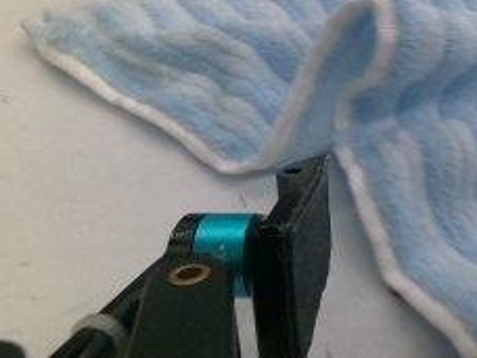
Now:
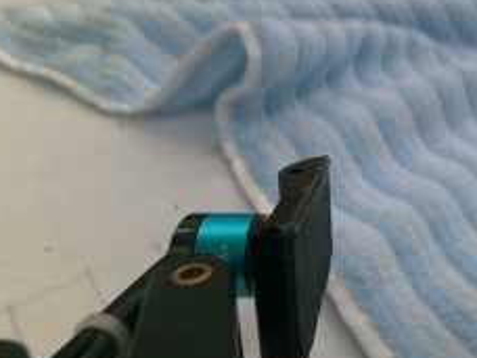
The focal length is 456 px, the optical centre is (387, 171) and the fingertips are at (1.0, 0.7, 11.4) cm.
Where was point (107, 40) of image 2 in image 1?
[225, 74]
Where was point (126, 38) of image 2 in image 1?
[248, 73]
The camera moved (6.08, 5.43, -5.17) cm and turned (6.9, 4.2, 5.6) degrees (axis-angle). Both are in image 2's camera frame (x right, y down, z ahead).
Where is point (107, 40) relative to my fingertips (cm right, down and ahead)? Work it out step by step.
Same point in image 1: (225, 74)
Lens distortion: small
With the camera's turn undone = (225, 74) rotated by (-6.9, -4.2, -5.6) degrees = (183, 146)
Shift in y = 146 - 40 = 106 px
Pixels from centre = 146 - 171 = -25 px
Depth = (focal length * move down - pixels from centre * move ahead) / shift = (456 * 5.43 - (-25) * (-5.17)) / 106 = (2476.08 - 129.25) / 106 = 2346.83 / 106 = 22.1 cm
Right of the camera ≈ -13.7 cm
Down from the camera ≈ -6.5 cm
Offset = (right, down, depth) - fingertips = (-13.7, -6.5, 22.1) - (1.0, 0.7, 11.4) = (-14.7, -7.2, 10.7) cm
Between the fingers? no
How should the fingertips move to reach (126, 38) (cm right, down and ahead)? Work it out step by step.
Same point in image 1: (248, 73)
Lens distortion: small
With the camera's turn undone = (248, 73) rotated by (-6.9, -4.2, -5.6) degrees = (207, 143)
Shift in y = 143 - 38 = 105 px
Pixels from centre = 143 - 171 = -28 px
Depth = (focal length * move down - pixels from centre * move ahead) / shift = (456 * 5.43 - (-28) * (-5.17)) / 105 = (2476.08 - 144.76) / 105 = 2331.32 / 105 = 22.2 cm
Right of the camera ≈ -12.8 cm
Down from the camera ≈ -6.6 cm
Offset = (right, down, depth) - fingertips = (-12.8, -6.6, 22.2) - (1.0, 0.7, 11.4) = (-13.8, -7.3, 10.8) cm
Between the fingers? no
